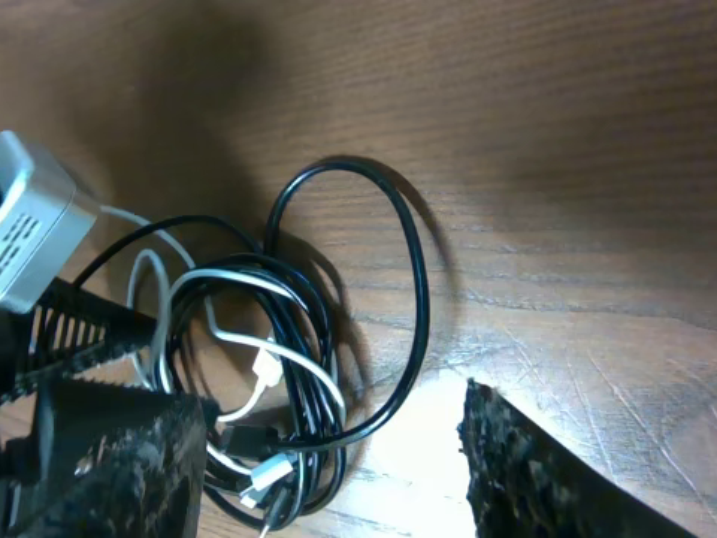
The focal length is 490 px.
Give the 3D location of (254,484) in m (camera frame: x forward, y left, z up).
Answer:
(0.198, 0.043, -0.090)

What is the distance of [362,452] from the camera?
20.1 cm

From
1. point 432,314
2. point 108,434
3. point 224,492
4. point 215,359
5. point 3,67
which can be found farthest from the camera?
point 3,67

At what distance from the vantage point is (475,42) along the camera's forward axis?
0.577 feet

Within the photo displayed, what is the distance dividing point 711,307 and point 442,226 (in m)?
0.085

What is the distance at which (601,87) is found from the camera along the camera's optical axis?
0.161m

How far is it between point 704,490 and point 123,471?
0.550 feet

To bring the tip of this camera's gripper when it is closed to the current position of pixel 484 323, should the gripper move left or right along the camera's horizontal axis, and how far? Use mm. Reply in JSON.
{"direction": "right", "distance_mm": 53}

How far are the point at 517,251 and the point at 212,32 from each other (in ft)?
0.564

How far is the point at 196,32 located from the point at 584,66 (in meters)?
0.174

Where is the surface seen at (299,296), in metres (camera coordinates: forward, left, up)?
(0.200, 0.025, -0.011)

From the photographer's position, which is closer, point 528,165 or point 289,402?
point 528,165

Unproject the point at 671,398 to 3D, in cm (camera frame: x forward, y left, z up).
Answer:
(15.7, -9.6, -4.0)

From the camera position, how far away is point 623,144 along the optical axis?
159mm

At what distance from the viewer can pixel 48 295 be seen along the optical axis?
0.644ft

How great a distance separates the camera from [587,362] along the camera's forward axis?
6.53 inches

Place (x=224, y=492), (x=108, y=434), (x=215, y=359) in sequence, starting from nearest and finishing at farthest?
(x=108, y=434), (x=224, y=492), (x=215, y=359)

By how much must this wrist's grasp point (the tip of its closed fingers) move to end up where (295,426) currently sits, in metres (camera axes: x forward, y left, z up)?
(0.119, 0.021, -0.035)

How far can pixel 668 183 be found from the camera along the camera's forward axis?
0.507 ft

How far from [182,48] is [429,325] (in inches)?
7.06

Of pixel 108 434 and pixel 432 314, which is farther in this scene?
pixel 432 314

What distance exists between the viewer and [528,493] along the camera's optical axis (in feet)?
0.225

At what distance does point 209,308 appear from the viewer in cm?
23.0

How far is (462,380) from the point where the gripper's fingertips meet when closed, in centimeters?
10.0

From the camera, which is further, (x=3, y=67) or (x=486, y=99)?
(x=3, y=67)

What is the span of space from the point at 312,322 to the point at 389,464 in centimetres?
6.5

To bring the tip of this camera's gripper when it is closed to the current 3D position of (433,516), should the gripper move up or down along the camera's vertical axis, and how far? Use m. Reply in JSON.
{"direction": "down", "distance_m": 0.061}
